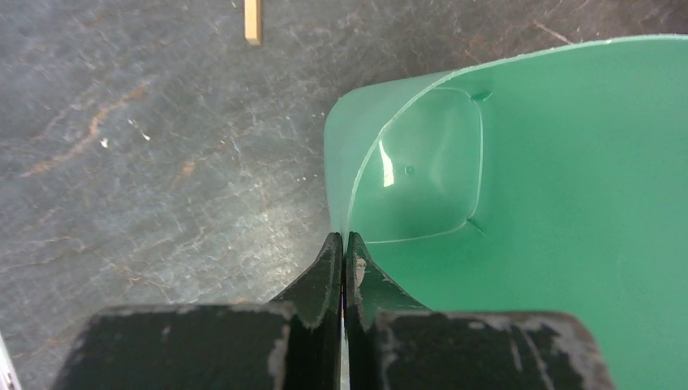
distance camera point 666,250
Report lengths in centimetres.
18 centimetres.
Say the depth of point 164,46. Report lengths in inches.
15 inches.
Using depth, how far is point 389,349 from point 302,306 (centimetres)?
5 centimetres.
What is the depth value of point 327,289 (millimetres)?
86 millimetres.
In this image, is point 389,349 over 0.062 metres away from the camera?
No.
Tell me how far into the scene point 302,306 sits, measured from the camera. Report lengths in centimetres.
8 centimetres.
